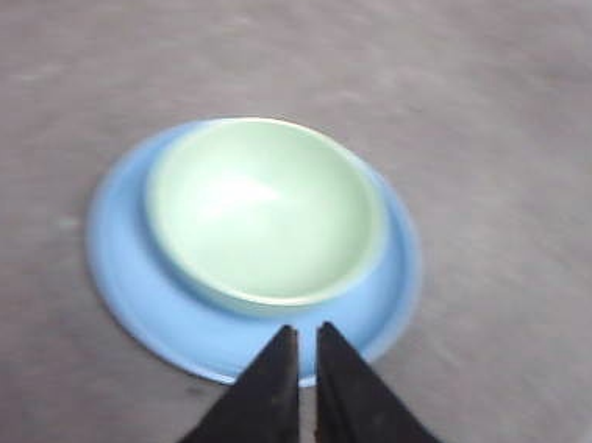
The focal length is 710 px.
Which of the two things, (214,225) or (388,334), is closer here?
(388,334)

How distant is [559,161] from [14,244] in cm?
41.3

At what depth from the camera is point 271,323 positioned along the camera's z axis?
1.415 feet

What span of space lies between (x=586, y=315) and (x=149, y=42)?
38.7 centimetres

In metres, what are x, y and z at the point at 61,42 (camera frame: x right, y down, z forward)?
(-0.182, -0.139, 0.548)

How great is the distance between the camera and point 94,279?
1.413 ft

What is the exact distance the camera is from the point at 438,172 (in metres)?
0.538

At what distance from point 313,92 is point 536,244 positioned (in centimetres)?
20.8

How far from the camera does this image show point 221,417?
92 mm

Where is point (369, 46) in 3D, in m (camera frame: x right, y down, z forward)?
(0.065, -0.156, 0.618)

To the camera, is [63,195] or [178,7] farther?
[178,7]

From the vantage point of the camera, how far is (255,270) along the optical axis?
0.452m

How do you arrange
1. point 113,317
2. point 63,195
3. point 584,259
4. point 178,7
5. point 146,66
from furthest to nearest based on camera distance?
1. point 178,7
2. point 146,66
3. point 584,259
4. point 63,195
5. point 113,317

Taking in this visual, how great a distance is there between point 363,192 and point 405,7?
11.28 inches

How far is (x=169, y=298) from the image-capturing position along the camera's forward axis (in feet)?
1.405

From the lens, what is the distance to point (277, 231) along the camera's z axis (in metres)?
0.471

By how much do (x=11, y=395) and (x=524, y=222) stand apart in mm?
359

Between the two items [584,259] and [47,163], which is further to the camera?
[584,259]

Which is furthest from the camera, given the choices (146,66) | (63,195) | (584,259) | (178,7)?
(178,7)

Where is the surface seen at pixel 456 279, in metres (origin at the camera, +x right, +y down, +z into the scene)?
(0.109, 0.040, 0.482)

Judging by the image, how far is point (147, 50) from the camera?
0.562m

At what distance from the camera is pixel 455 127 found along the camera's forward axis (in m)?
0.573

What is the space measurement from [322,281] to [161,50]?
24.8 cm
